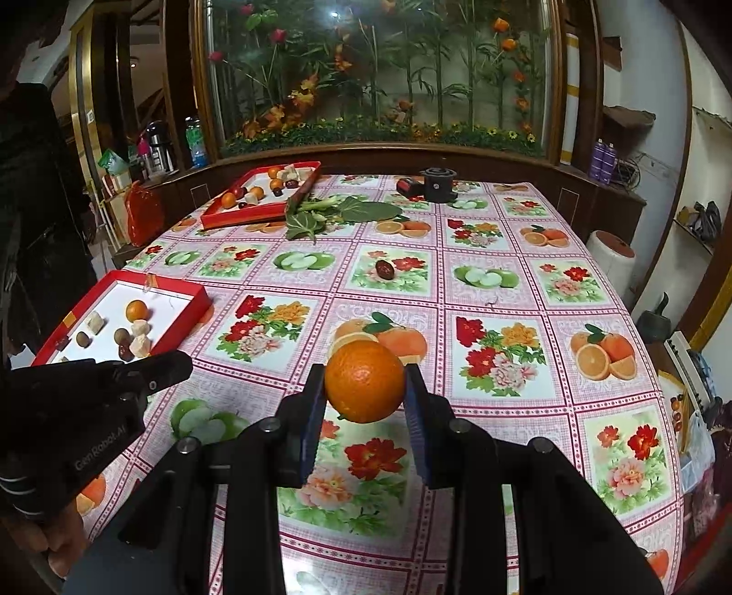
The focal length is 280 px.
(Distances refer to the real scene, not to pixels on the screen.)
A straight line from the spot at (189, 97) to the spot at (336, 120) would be 954mm long.
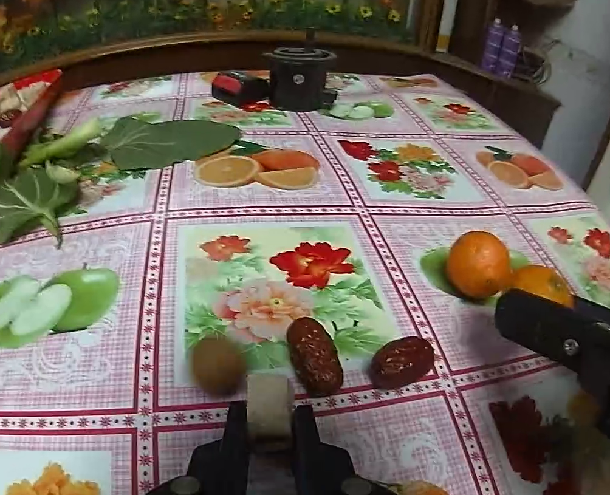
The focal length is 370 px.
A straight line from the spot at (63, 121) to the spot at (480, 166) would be 421mm long.
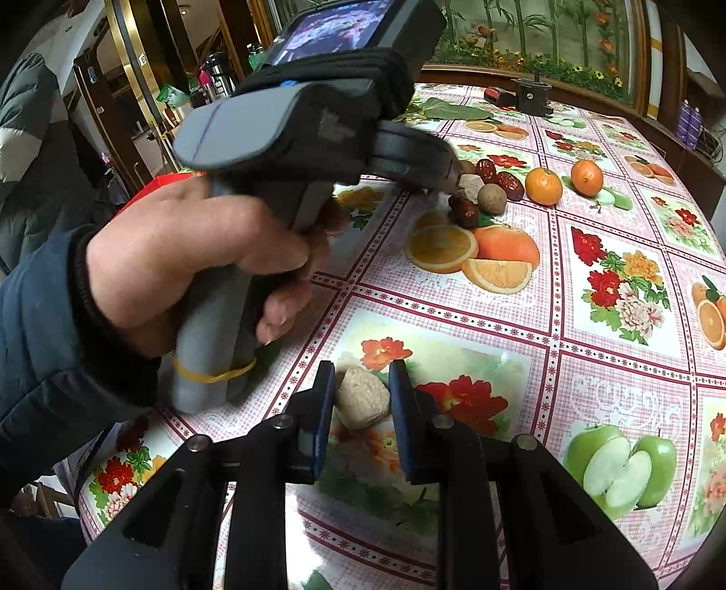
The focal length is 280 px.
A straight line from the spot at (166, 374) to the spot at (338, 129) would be 178mm long.
